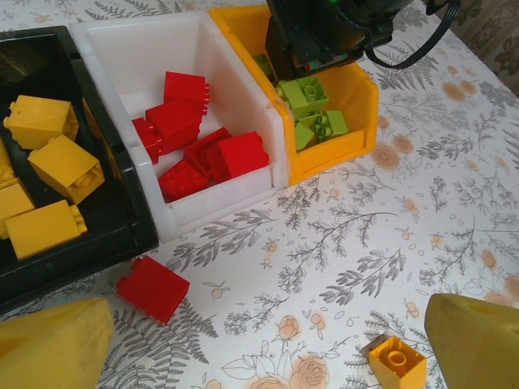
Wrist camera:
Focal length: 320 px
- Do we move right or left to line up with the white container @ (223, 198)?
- left
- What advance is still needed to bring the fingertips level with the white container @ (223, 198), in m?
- around 0.157 m
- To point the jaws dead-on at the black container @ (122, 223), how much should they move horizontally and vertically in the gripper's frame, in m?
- 0.099 m to the left / 0.041 m down
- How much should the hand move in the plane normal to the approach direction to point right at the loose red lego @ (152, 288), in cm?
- 7.8 cm to the left / 8.1 cm down
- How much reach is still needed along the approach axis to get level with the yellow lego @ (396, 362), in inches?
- around 3.9 in
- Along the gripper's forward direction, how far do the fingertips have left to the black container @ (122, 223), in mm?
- around 118 mm
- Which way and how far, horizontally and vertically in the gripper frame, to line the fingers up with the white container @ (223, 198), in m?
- 0.033 m to the left / 0.041 m down
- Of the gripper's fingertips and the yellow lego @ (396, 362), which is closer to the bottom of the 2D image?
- the yellow lego @ (396, 362)
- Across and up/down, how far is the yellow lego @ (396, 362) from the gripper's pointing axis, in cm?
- 10.5 cm to the right / 15.9 cm down
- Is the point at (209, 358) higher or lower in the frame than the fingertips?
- lower
